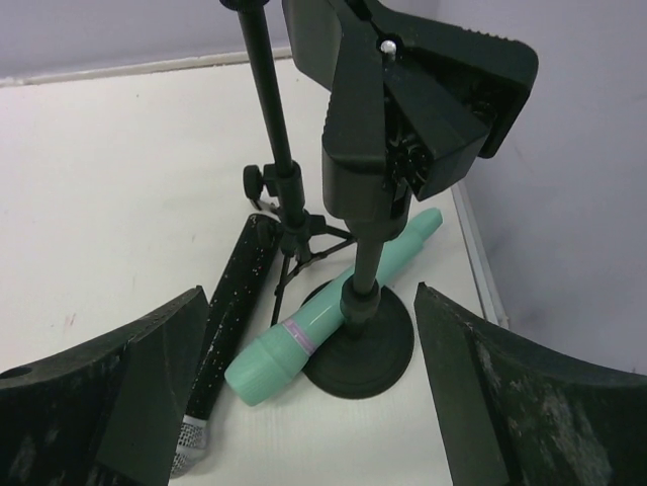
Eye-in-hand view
> How far apart are the fingertips and the mint-green microphone at column 304, row 330?
Around 17.5 centimeters.
> Looking down the gripper's axis, how far ahead of the tips is the disc-foot stand at column 364, row 353?
Around 7.0 centimeters.
> What's the along-axis gap between the gripper tips and the black microphone at column 227, row 305?
Around 10.2 centimeters.
> lateral offset of the black microphone at column 227, row 305 from the gripper fingers?
Left: 7.9 centimeters.
> How far is the tripod stand at column 279, row 163 beyond where the jaws currently end, along the gripper axis?
Around 10.4 centimeters.
> Fingertips to the chunky ribbed black plastic clip at column 424, row 91, what's the distance?
Around 8.8 centimeters.
> what's the side-to-side gap from the fingers to the disc-foot stand at column 364, row 353
Right: 4.0 centimeters.
